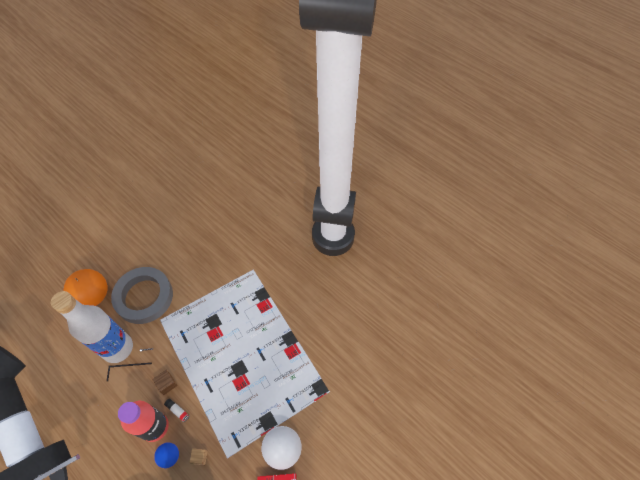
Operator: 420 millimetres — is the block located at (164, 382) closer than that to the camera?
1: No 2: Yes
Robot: 1
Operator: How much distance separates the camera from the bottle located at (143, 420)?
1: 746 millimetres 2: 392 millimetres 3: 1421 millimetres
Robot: 1
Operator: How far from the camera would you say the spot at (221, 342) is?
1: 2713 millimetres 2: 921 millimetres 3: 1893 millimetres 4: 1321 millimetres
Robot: 2
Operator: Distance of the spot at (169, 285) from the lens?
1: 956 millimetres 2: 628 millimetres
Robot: 1
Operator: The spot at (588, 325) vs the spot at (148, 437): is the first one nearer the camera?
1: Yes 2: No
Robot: 2
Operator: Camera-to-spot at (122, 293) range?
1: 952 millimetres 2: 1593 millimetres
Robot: 1
